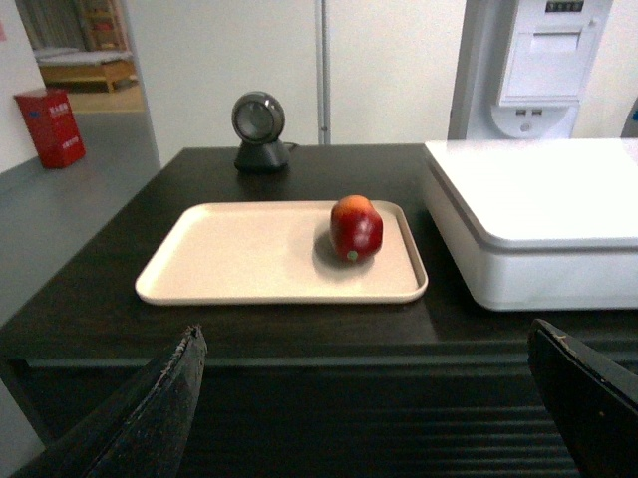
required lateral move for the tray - Left.
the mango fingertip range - 0.330m.
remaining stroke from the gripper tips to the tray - 0.335m.
